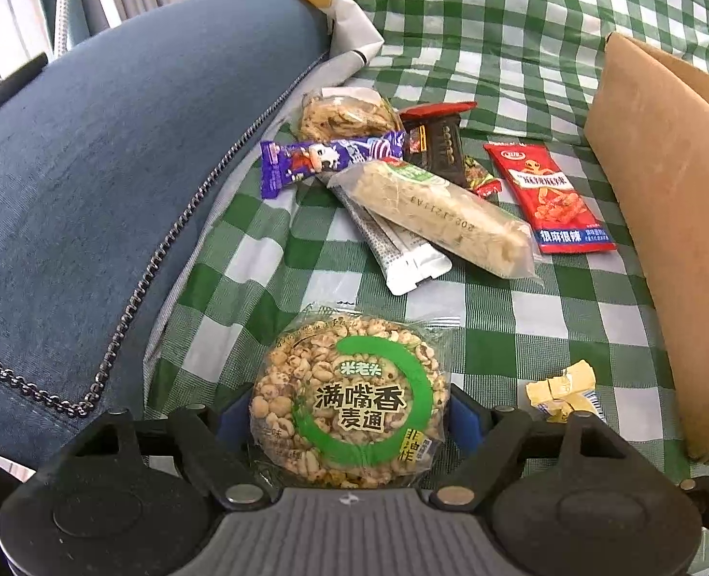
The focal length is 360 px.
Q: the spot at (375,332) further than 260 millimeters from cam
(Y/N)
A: N
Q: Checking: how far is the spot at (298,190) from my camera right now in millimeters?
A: 259 millimeters
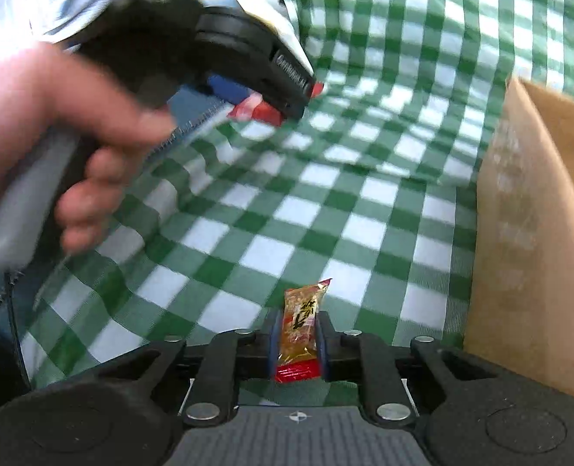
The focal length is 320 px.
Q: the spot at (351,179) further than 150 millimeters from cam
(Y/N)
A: Y
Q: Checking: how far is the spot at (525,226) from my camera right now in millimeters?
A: 139 millimeters
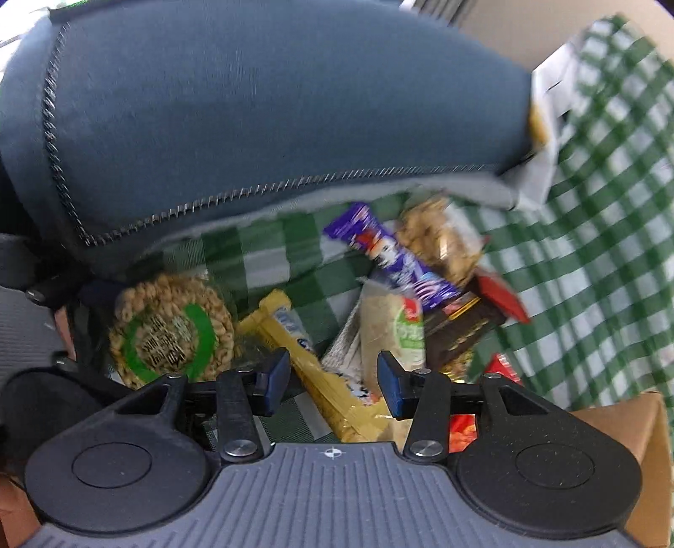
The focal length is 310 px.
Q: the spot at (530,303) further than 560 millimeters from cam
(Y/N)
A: N
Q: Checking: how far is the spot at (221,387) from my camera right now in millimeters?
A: 84 millimeters
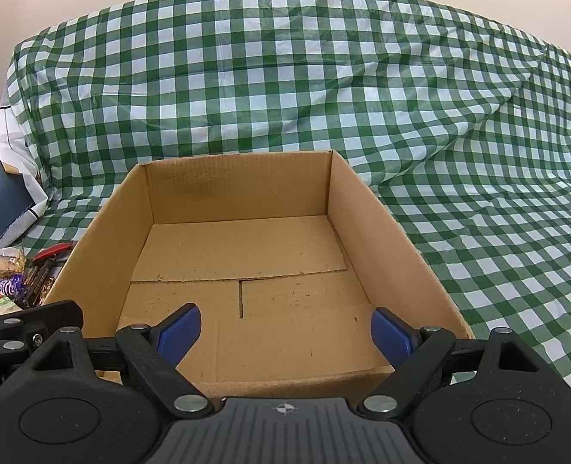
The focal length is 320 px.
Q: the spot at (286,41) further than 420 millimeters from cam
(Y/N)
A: Y
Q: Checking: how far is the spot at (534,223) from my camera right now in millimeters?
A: 518 millimeters
